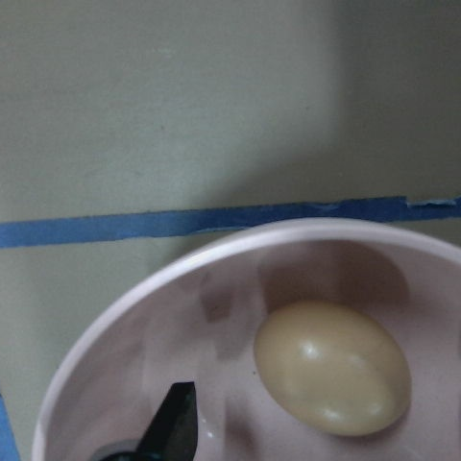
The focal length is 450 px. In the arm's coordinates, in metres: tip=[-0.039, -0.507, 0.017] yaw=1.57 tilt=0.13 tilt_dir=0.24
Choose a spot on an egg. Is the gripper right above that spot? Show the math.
Egg: pixel (332, 367)
Where the gripper would land: (329, 391)
Gap right in the image ≈ 0.000 m
Gap up in the image ≈ 0.016 m
Image right, in the arm's axes = (cos(yaw), sin(yaw)) = (cos(1.57), sin(1.57)) = (0.001, 1.000)
Image up, in the arm's axes = (-sin(yaw), cos(yaw)) = (-1.000, 0.001)
Move = gap right × image right + gap up × image up = 0.000 × (0.001, 1.000) + 0.016 × (-1.000, 0.001) = (-0.016, 0.000) m
Target = tip + move = (-0.039, -0.507) + (-0.016, 0.000) = (-0.055, -0.507) m
Distance to move = √((-0.016)² + 0.000²) = 0.016 m
Lined up (within 0.02 m)? 0.016 < 0.02, so yes
